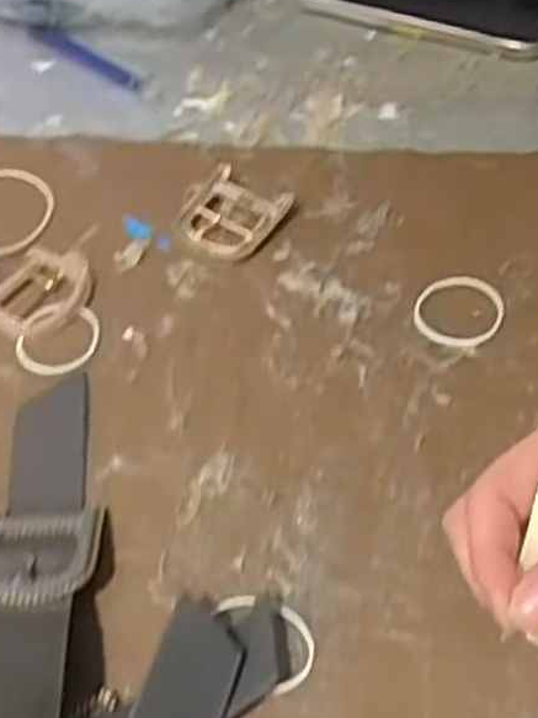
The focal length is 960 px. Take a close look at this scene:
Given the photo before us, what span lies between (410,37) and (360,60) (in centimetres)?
3.2

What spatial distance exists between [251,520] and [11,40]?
1.229 ft

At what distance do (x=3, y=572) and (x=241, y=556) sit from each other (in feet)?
0.295

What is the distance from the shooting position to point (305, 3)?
1.959 ft

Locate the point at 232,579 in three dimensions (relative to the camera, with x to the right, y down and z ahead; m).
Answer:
(-0.014, 0.086, 0.372)

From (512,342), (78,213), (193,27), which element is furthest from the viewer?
(193,27)

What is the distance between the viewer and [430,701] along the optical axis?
1.094ft

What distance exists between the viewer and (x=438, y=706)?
33.2 centimetres

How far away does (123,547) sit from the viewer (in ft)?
1.266

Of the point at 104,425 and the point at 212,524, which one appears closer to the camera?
the point at 212,524

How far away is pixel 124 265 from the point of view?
483 mm

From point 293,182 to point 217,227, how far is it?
0.048 metres

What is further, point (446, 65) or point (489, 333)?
point (446, 65)

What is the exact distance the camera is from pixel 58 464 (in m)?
0.415

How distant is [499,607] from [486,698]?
0.229ft

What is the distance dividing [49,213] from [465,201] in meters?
0.214

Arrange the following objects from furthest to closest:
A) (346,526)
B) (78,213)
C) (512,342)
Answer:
(78,213), (512,342), (346,526)

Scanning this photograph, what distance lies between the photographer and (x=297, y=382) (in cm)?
43.0

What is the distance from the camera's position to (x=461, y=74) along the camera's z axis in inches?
21.55

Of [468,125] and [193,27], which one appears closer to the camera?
[468,125]

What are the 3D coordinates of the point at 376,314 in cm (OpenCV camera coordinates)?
(5.0, -2.0, 44.7)

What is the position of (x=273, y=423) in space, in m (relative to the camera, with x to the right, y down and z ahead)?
(0.002, 0.028, 0.419)

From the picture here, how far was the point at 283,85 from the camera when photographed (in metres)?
0.559
